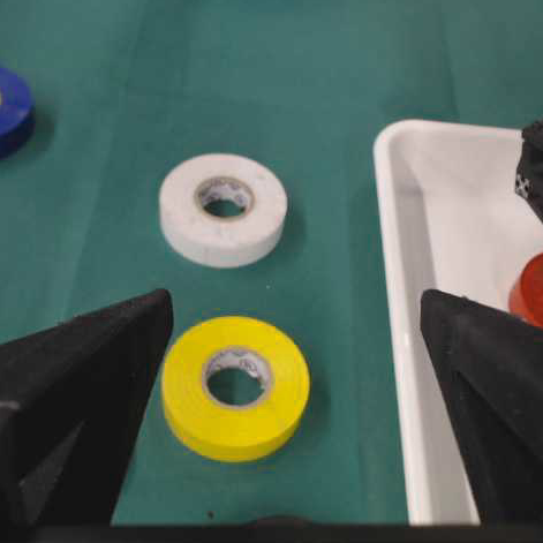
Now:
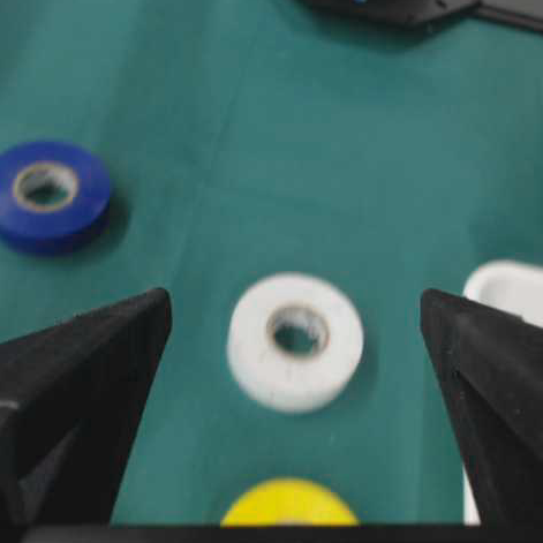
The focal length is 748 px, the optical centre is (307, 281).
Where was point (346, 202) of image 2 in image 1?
[260, 90]
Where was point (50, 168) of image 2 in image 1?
out of view
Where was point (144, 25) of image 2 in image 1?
out of view
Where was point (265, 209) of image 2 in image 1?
[184, 103]
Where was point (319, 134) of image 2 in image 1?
[228, 35]
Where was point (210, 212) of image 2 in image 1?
[131, 111]
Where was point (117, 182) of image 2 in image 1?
[39, 95]
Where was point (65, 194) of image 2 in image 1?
out of view
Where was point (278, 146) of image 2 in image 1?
[190, 50]
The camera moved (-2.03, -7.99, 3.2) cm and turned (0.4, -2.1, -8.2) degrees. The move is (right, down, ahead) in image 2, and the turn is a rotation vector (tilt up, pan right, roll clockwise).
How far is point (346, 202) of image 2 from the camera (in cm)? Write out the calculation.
Same point in image 1: (260, 90)
Lens distortion: small
Without the rotation = (260, 90) rotated by (-0.4, 2.1, 8.2) degrees = (315, 93)
Parallax in y = 93 - 202 = -109 px
Pixels from centre = 93 - 281 = -188 px
Depth = (focal length * move down - pixels from centre * move ahead) / parallax = (748 * (-7.99) - (-188) * 3.2) / (-109) = (-5976.52 - (-601.6)) / (-109) = -5374.92 / (-109) = 49.3 cm
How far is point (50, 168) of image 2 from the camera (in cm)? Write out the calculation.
Same point in image 1: out of view, so can't triangulate
Depth by eye ≈ 44.7 cm
